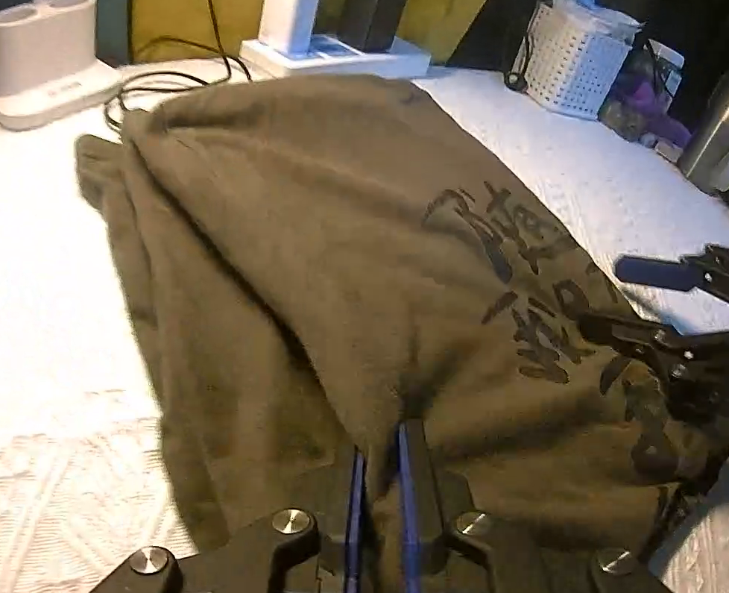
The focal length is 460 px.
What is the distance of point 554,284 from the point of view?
9.17 inches

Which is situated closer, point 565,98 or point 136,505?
point 136,505

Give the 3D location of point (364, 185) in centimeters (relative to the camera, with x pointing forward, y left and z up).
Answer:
(23.6, 0.0, 5.9)

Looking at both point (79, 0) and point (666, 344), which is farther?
point (79, 0)

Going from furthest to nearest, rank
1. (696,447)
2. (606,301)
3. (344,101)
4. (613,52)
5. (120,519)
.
(613,52), (344,101), (606,301), (696,447), (120,519)

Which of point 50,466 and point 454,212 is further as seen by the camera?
point 454,212

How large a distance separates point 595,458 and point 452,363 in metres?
0.07

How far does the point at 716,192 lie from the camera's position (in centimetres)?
45.3

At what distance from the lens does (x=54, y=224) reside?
0.19 metres

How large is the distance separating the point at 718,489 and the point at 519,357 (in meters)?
0.16

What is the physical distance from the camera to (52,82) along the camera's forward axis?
263 millimetres

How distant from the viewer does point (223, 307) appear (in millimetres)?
170

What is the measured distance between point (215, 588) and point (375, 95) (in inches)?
12.09

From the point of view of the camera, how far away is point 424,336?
17.9 cm

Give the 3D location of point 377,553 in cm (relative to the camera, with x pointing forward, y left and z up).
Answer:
(11.2, -0.3, -7.0)

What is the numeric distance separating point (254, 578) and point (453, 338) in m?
0.14

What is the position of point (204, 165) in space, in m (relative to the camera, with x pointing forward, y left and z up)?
(0.205, 0.077, 0.063)

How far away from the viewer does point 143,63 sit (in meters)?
0.34

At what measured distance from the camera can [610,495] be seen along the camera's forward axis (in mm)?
145

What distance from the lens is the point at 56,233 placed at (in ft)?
0.62

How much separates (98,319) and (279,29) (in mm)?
281

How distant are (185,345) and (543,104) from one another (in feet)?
1.58

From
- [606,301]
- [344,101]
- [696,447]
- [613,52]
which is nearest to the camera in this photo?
[696,447]
